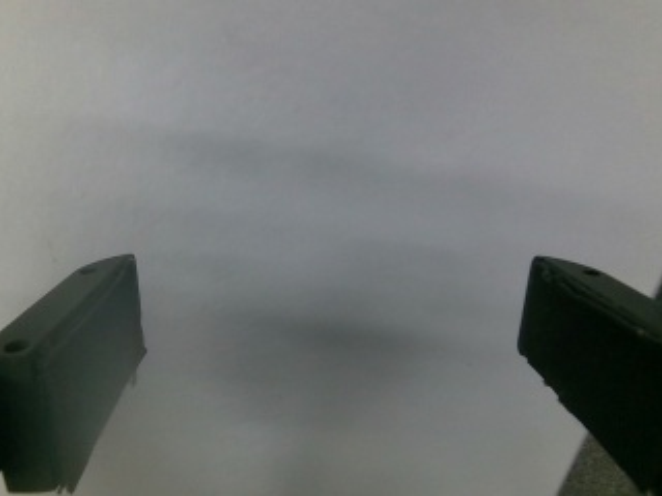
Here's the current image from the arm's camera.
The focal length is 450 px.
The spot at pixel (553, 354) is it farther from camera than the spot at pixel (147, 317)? No
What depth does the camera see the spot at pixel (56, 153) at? 13.2 cm
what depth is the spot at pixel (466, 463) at 19.3 cm
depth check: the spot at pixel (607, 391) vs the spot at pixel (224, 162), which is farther The spot at pixel (224, 162)
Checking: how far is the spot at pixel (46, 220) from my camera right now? 13.8 cm
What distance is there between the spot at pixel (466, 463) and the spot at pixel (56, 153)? 19.5 cm
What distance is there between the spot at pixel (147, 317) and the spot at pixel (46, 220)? 4.6 cm
